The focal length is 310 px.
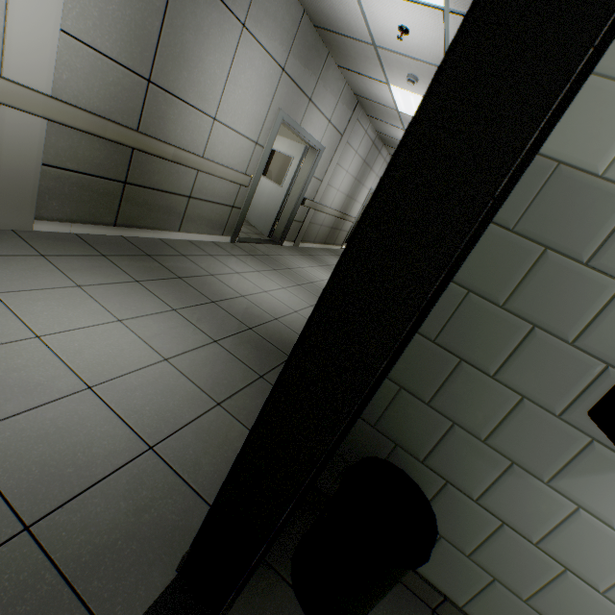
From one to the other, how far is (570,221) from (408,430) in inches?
39.8

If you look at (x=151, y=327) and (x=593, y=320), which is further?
(x=151, y=327)

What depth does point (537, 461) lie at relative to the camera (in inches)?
46.8

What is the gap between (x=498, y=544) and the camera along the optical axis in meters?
1.30

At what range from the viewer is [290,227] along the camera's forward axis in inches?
272

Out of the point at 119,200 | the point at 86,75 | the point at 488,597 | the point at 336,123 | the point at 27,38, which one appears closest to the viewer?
the point at 488,597

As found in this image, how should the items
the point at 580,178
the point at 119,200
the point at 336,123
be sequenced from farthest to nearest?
the point at 336,123 → the point at 119,200 → the point at 580,178

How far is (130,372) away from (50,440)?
56 cm

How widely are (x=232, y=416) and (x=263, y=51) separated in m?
4.33

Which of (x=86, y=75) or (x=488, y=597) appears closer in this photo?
(x=488, y=597)

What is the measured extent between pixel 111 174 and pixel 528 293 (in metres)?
3.68

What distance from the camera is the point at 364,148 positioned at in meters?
7.92

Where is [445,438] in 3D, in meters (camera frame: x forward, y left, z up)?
(1.32, -0.59, -0.56)

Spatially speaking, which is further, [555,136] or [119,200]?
[119,200]

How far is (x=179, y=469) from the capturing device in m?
1.49

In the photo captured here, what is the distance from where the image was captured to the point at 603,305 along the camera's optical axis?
1.04m

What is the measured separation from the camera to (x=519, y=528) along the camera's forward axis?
1.25 metres

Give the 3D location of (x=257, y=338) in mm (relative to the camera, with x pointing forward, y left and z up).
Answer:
(2898, 476, -294)

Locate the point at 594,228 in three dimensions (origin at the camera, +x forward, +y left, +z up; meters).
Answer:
(1.02, -0.95, 0.26)

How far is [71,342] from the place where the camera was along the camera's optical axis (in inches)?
74.0

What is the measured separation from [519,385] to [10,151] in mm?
3671

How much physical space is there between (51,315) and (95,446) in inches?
42.4

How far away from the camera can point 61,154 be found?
2695 millimetres
